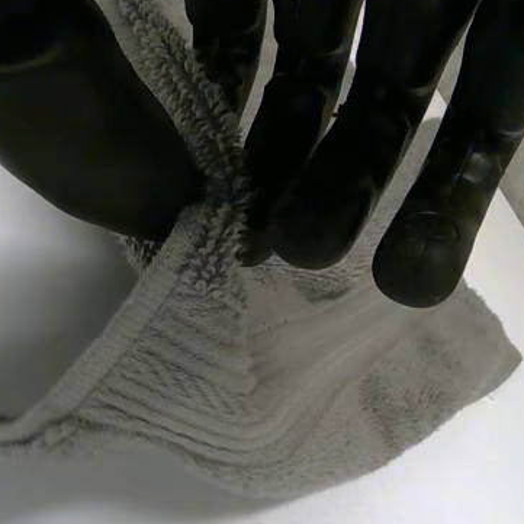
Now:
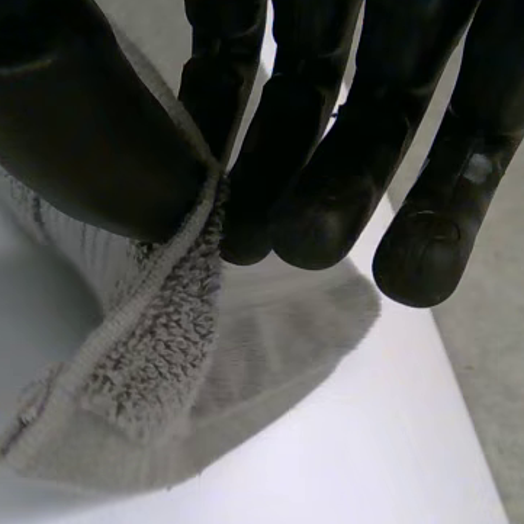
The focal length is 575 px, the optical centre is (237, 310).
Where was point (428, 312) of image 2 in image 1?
out of view
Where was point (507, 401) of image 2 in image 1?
out of view
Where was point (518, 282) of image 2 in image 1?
out of view
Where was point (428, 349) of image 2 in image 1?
out of view
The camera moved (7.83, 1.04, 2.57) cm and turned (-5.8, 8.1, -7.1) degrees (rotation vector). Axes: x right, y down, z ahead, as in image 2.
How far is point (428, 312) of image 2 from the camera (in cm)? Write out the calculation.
Match in image 1: out of view, so can't triangulate
Estimated depth ≈ 63.4 cm
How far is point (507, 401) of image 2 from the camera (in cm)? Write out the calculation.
Match in image 1: out of view, so can't triangulate
Estimated depth ≈ 61.1 cm
